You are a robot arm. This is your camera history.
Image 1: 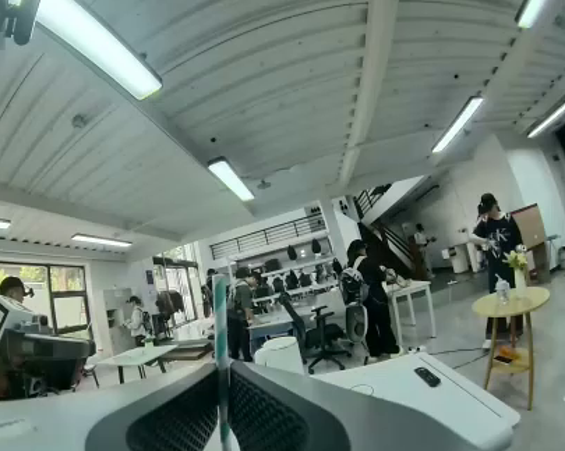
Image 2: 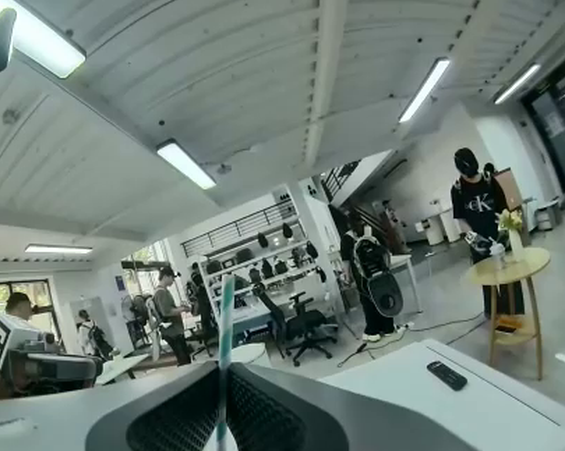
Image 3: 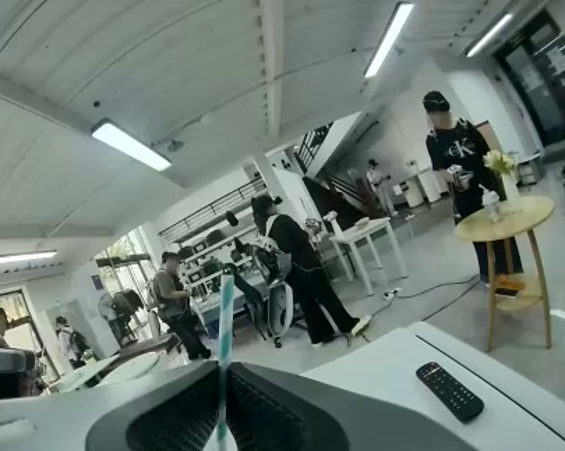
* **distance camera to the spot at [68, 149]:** 1.46 metres
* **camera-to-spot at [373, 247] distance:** 3.15 metres
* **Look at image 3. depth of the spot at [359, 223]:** 2.67 metres
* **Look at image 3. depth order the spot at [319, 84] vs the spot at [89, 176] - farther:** The spot at [319, 84]
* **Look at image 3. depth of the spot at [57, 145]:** 1.31 metres
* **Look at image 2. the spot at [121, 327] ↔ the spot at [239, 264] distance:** 3.54 metres
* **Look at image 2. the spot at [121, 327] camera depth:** 3.73 metres
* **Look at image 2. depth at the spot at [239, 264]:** 3.52 metres
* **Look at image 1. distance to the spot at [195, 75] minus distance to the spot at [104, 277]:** -2.33 metres
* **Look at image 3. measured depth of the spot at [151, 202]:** 3.62 metres
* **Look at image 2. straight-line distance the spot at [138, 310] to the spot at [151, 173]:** 3.40 metres
